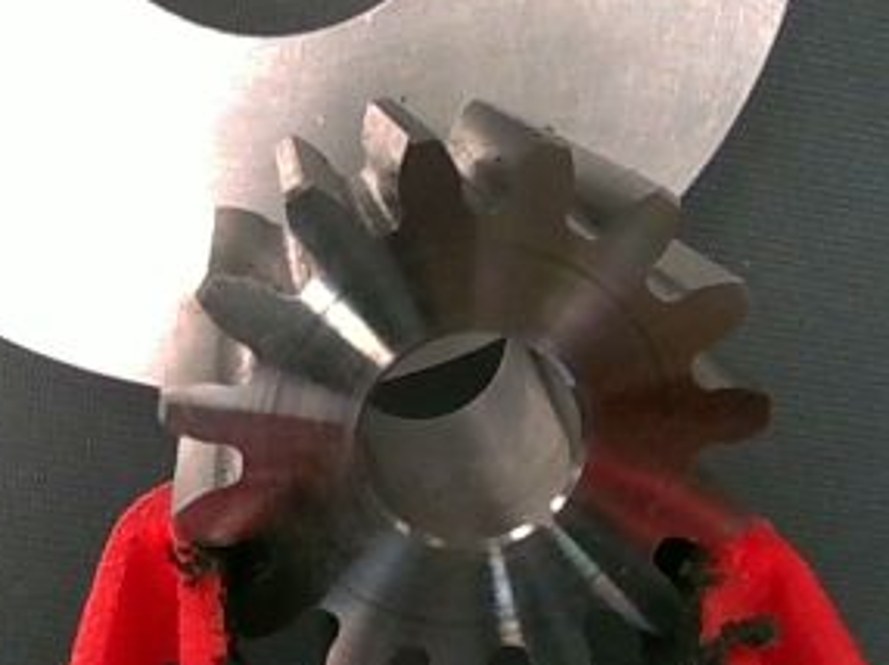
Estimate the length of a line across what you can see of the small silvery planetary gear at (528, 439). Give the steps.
Actual size ~ 4.0 cm
Opposite edges: (184, 325), (721, 504)
Apparent size = sqrt((721 - 184)**2 + (504 - 325)**2) = 566 px
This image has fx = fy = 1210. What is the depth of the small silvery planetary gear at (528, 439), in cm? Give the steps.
Depth = focal length * actual size / apparent size = 1210 * 4.0 / 566 = 8.6 cm
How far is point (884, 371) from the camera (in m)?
0.162
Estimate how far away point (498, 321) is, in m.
0.082
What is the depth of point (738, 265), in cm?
15.8
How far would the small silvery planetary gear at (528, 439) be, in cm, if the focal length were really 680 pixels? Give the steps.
Depth = focal length * actual size / apparent size = 680 * 4.0 / 566 = 4.8 cm
